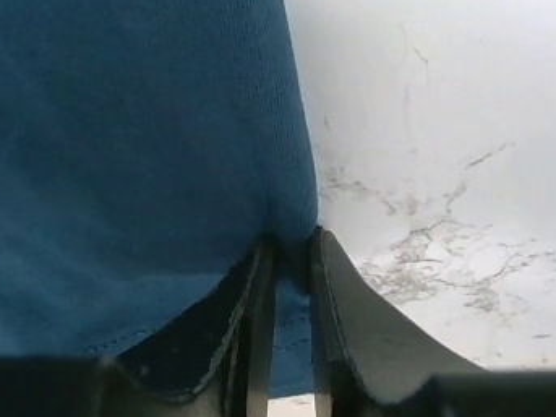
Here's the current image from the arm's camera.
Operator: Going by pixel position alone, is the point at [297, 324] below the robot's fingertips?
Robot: Yes
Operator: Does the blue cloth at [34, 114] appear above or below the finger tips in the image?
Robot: Above
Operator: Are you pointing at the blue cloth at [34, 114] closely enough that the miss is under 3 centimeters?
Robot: No
